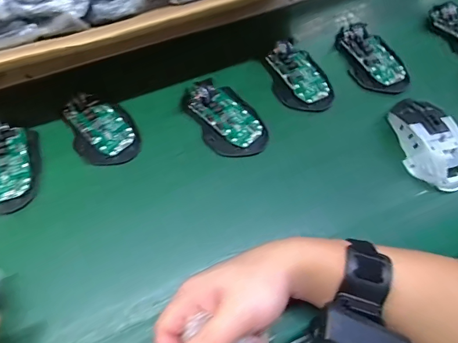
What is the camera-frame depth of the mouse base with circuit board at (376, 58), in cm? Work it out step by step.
Opposite edges: (340, 28), (401, 93)
True size across the line of sight ~ 11.9 cm
Apparent size = sqrt((401 - 340)**2 + (93 - 28)**2) = 89 px
Focal length ~ 380 px
Depth = focal length * true size / apparent size = 380 * 11.9 / 89 = 50.8 cm
